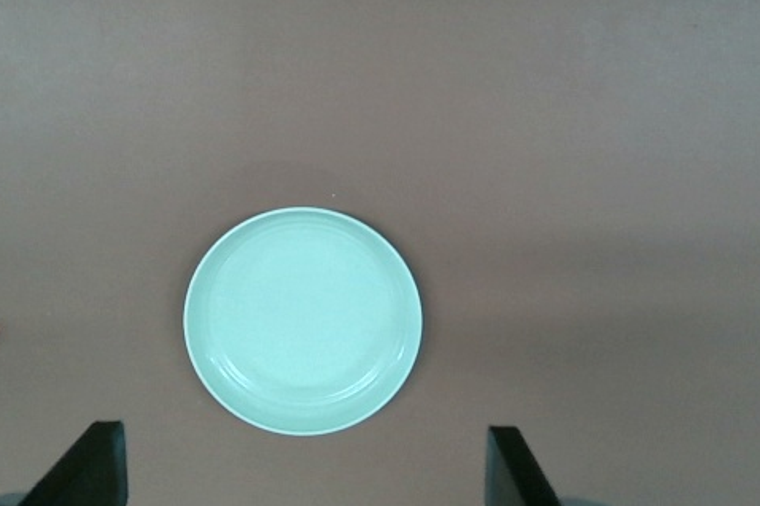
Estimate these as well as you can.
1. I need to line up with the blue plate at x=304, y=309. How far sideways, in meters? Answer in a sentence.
Taken left-right from the claw, the blue plate at x=304, y=309 is located 0.027 meters to the left.
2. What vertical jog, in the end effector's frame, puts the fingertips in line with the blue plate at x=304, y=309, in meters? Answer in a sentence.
In the gripper's frame, the vertical correction needed to align with the blue plate at x=304, y=309 is 0.064 meters down.
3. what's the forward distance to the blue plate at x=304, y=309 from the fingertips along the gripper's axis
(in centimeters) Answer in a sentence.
To be level with the blue plate at x=304, y=309, the gripper must still advance 36.5 centimeters.
